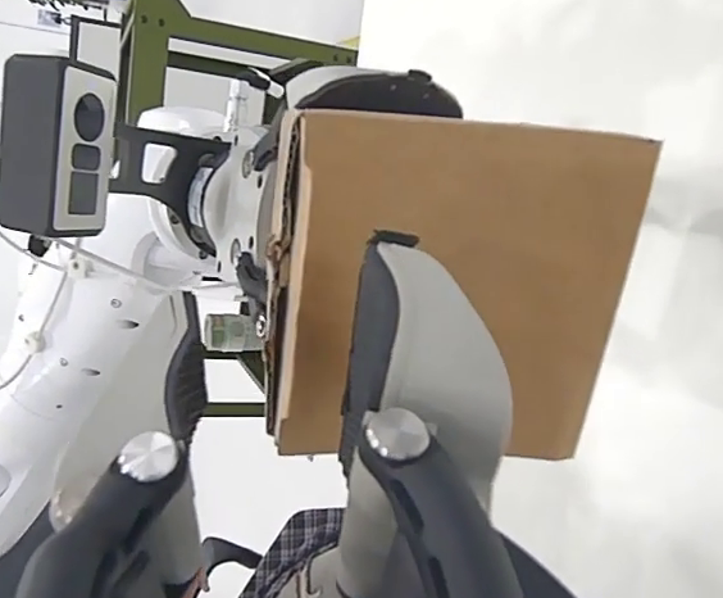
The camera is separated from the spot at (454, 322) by 0.104 meters.
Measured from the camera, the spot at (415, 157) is 0.153 meters away.
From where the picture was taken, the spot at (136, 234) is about 0.360 meters away.
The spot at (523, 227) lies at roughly 0.164 meters from the camera.
